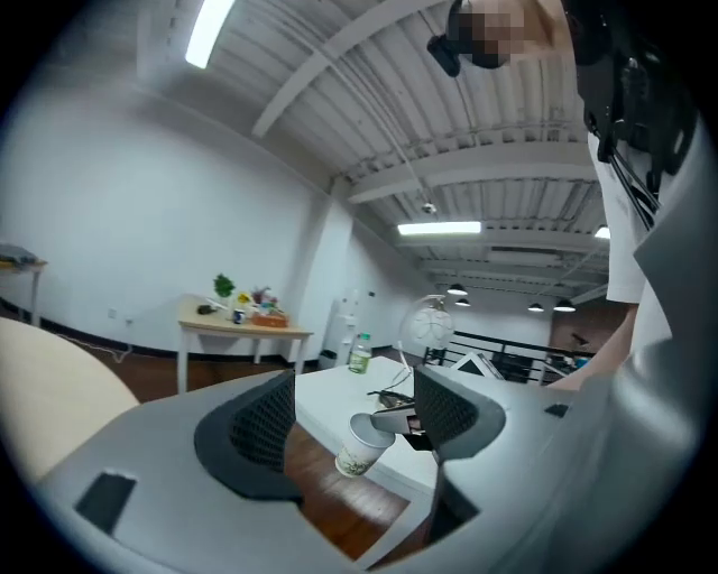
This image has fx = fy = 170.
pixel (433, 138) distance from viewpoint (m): 1.46
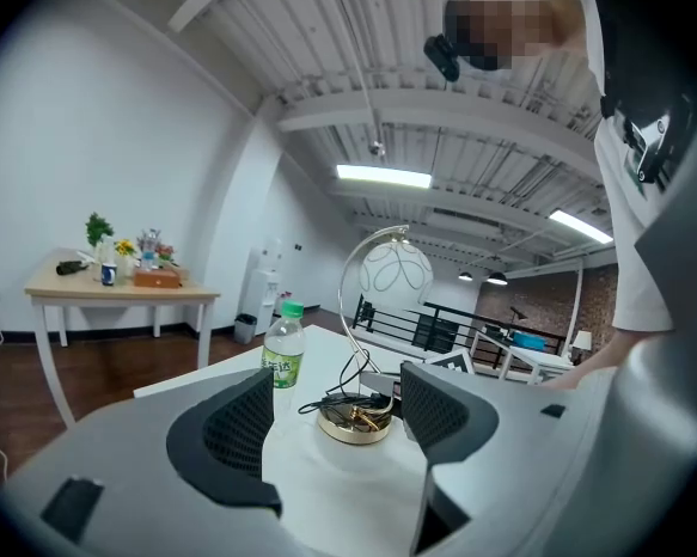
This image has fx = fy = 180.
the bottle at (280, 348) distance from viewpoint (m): 0.23
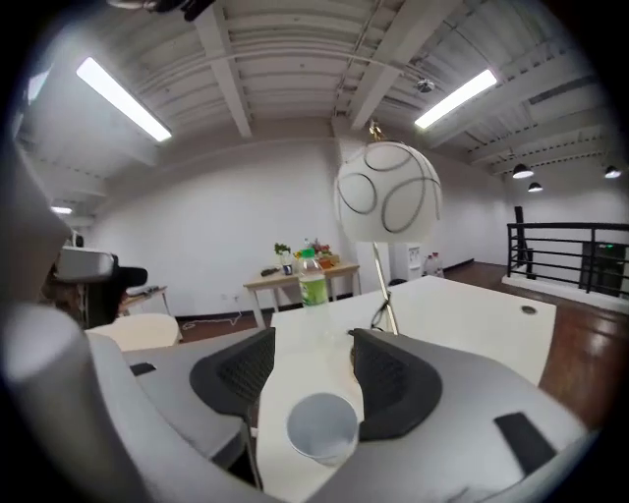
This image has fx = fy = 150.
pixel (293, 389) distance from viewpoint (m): 0.23
